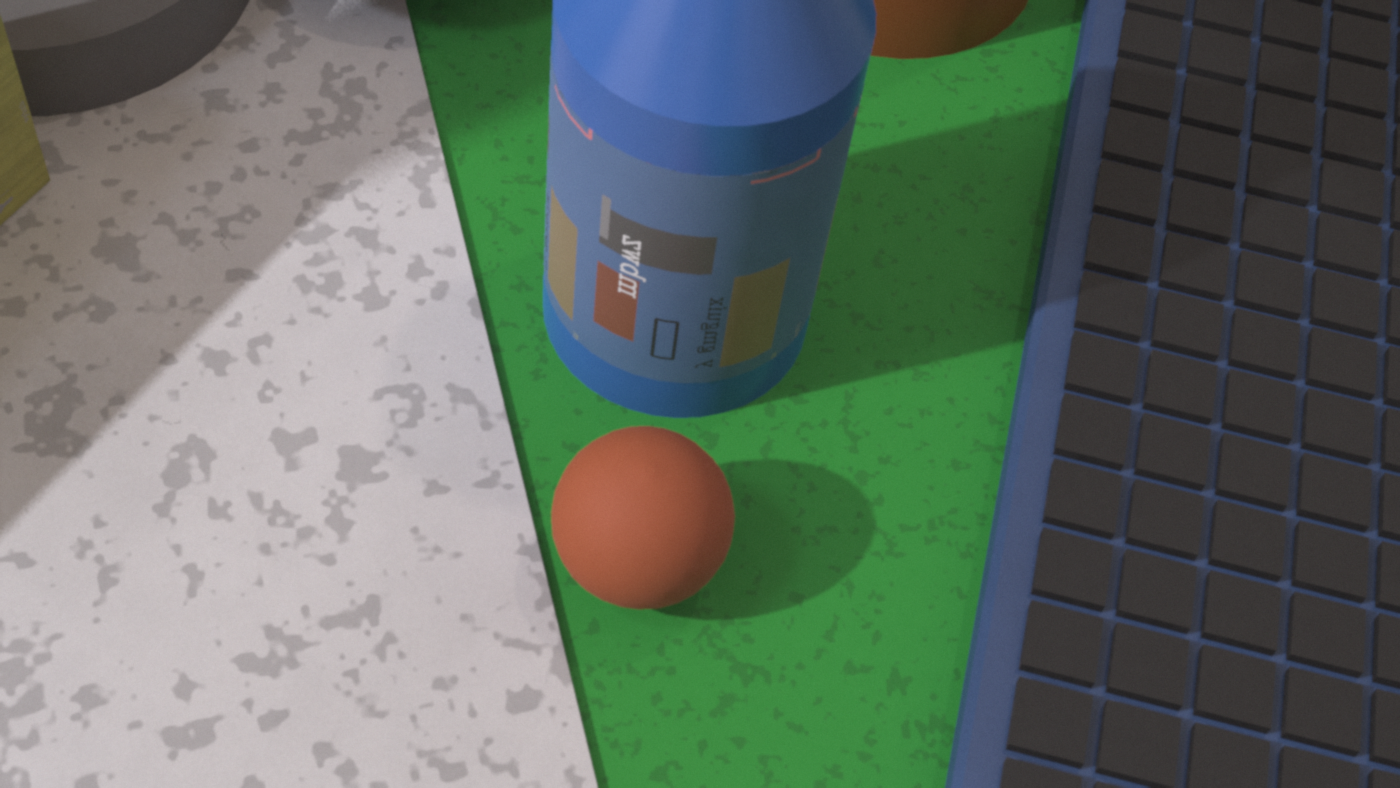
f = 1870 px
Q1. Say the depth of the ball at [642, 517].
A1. about 387 millimetres

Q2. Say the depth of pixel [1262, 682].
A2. about 402 millimetres

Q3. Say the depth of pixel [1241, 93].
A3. about 500 millimetres

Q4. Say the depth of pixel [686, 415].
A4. about 446 millimetres

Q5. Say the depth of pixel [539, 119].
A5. about 495 millimetres

